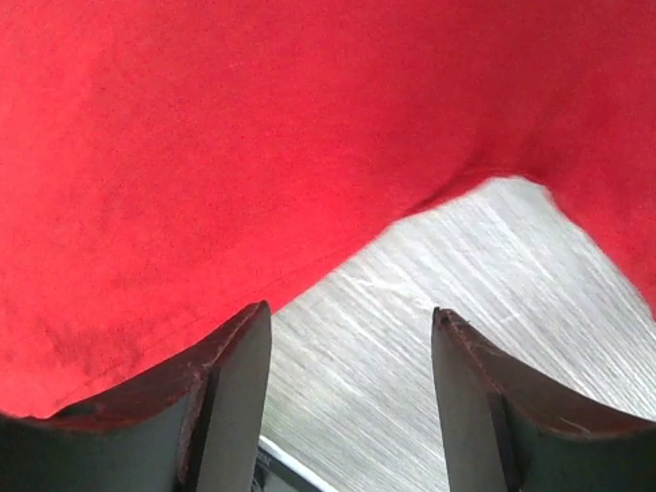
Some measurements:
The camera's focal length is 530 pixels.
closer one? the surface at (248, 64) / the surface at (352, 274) the surface at (248, 64)
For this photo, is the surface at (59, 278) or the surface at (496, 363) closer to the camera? the surface at (496, 363)
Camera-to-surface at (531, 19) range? 15.2 cm
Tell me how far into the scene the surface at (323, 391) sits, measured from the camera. 28.4 cm
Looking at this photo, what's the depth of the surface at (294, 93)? 18.5 cm
